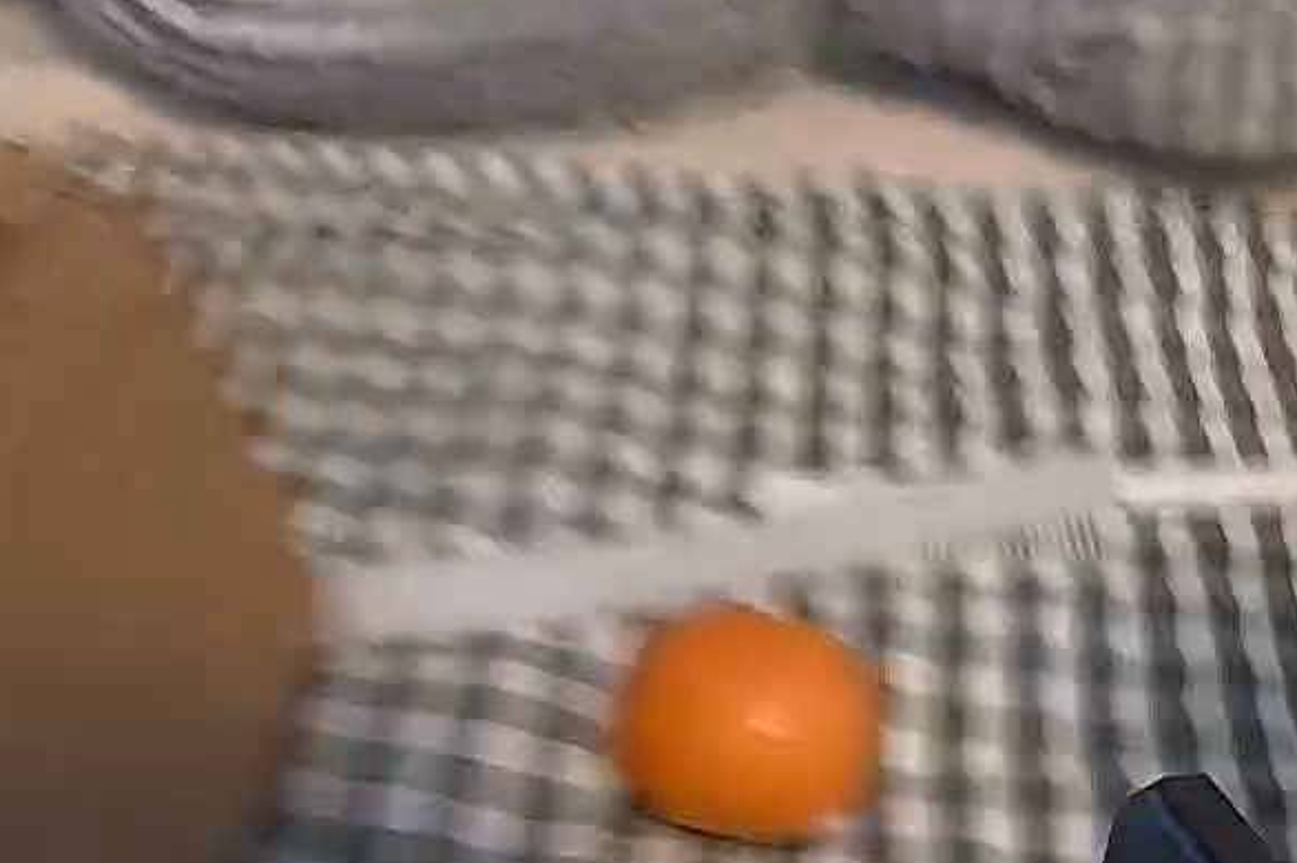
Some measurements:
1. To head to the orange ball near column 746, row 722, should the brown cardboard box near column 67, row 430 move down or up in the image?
down
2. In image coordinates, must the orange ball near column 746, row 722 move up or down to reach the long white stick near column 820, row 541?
up
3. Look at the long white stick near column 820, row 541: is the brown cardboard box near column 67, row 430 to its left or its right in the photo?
left
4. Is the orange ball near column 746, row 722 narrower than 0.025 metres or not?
no
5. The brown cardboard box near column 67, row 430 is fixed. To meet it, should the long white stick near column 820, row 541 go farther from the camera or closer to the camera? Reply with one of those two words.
closer
